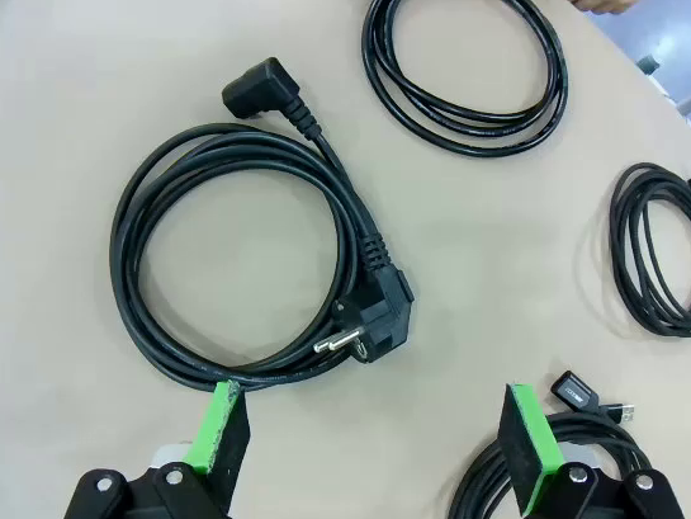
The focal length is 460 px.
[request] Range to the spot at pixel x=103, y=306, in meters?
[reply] 0.234 meters
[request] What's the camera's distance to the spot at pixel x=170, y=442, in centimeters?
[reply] 22.9 centimeters
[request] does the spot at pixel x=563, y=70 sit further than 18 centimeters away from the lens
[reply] Yes
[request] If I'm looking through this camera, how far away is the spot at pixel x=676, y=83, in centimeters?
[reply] 145.8 centimeters
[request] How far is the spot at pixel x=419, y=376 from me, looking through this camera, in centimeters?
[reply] 25.4 centimeters
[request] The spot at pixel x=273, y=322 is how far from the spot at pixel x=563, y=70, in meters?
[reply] 0.267 meters
